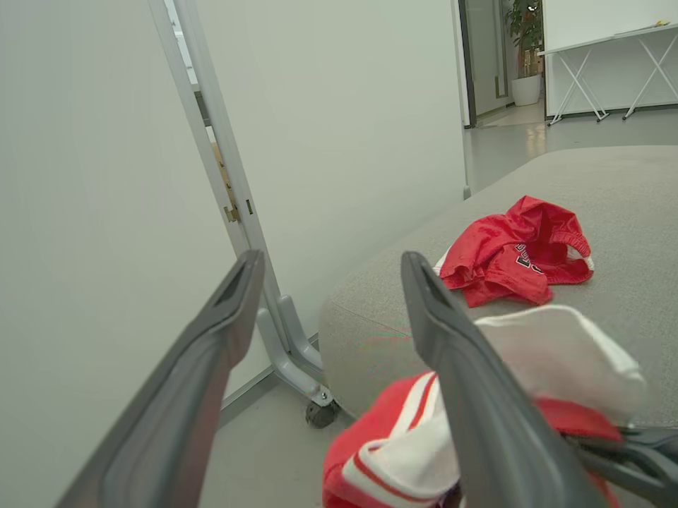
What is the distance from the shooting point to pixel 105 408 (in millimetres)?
633

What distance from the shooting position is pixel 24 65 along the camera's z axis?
47.6 centimetres

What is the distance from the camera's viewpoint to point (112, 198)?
592 mm

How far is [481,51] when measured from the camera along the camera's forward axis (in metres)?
4.184

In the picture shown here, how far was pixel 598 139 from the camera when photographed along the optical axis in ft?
8.642

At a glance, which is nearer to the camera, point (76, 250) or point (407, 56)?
point (76, 250)

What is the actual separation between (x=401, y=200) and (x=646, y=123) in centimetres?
287.3

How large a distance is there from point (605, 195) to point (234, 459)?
95.0cm

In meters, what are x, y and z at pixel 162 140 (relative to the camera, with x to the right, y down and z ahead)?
(-0.335, -0.217, 0.636)

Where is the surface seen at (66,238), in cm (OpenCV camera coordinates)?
(-46.0, -2.6, 55.3)

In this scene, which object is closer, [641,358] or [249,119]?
[641,358]

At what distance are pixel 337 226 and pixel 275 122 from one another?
1.066 feet

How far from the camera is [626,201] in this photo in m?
0.668

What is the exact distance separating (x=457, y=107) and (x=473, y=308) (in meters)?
1.043

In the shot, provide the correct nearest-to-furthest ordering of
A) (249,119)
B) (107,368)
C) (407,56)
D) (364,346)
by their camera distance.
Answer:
1. (364,346)
2. (107,368)
3. (249,119)
4. (407,56)

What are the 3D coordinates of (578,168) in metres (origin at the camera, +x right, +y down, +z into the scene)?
(0.623, -0.223, 0.909)

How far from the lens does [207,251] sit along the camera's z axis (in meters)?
0.730

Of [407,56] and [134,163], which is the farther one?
[407,56]

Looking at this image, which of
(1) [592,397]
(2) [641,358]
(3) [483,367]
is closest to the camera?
(3) [483,367]

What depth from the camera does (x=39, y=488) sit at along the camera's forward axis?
573 mm

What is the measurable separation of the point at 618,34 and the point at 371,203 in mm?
3333

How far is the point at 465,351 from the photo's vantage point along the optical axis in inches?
2.90

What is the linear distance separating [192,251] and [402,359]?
1.550 ft
